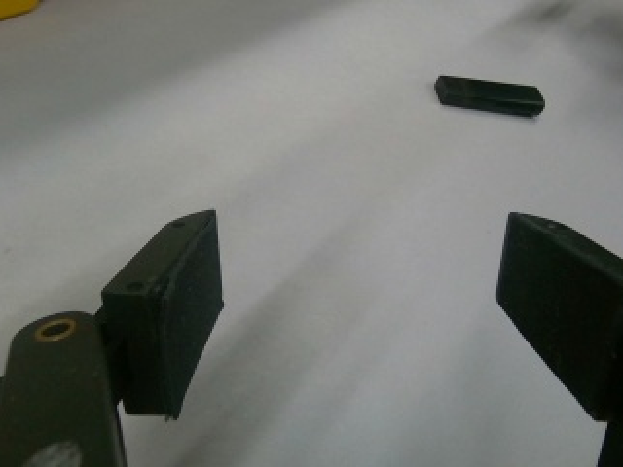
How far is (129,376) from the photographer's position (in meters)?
0.069

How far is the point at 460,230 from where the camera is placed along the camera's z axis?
0.600ft

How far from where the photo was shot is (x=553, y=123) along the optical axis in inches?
9.51

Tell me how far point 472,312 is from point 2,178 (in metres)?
0.177

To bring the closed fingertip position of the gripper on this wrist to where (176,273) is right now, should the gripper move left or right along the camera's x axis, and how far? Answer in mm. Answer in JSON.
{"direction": "left", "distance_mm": 35}

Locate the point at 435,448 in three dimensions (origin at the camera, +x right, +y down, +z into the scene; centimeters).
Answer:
(3.9, 6.8, 13.2)

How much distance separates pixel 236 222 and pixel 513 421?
0.392 feet

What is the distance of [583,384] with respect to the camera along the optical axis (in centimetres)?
7.6

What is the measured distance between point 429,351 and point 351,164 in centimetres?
8.6

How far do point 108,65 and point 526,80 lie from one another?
23.6 cm

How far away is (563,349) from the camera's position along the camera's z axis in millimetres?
81

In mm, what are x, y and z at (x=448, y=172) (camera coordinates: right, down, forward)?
(65, -29, 200)

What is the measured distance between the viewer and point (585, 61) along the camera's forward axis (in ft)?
0.949

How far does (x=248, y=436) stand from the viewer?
122 millimetres

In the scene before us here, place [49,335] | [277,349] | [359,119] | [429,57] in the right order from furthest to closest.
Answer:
[429,57] → [359,119] → [277,349] → [49,335]

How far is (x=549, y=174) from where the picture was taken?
0.710ft

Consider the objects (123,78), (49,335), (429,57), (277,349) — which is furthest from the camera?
(429,57)

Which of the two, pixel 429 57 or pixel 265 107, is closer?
pixel 265 107

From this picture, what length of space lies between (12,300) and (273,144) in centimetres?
11.0

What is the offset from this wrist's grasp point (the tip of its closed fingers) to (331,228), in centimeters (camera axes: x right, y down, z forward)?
(-0.3, -0.4, 5.7)

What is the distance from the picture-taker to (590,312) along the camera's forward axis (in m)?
0.074

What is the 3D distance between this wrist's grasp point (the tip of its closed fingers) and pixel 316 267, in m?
0.048

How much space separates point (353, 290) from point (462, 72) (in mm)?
165

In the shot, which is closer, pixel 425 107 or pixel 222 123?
pixel 222 123

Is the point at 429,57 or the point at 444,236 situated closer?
the point at 444,236

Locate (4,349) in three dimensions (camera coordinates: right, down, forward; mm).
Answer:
(-86, 33, 119)

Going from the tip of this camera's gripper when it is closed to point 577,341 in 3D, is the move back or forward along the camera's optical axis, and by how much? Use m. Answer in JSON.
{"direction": "back", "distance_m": 0.034}
